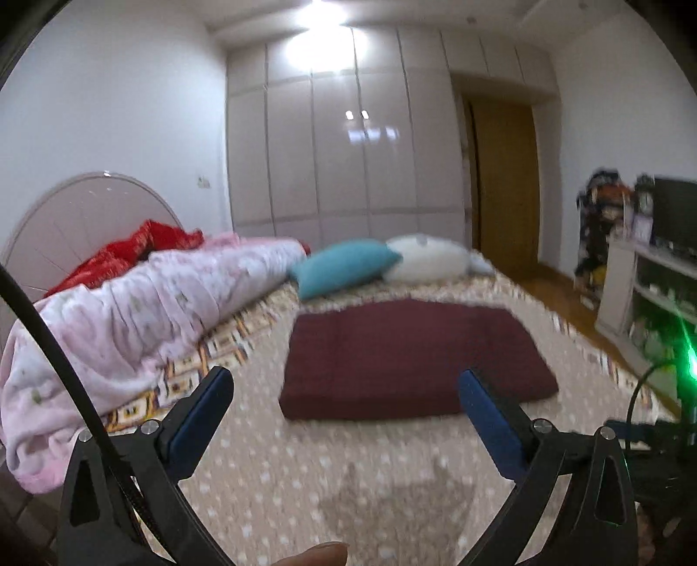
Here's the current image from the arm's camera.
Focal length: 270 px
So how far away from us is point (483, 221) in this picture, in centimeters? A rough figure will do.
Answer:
266 cm
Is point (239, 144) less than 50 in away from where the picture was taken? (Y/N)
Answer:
N
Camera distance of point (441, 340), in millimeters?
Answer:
468 mm
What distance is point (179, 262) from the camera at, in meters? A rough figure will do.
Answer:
0.90 m
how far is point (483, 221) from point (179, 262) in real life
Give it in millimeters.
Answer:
2890 mm
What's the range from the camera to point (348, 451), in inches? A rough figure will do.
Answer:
14 in
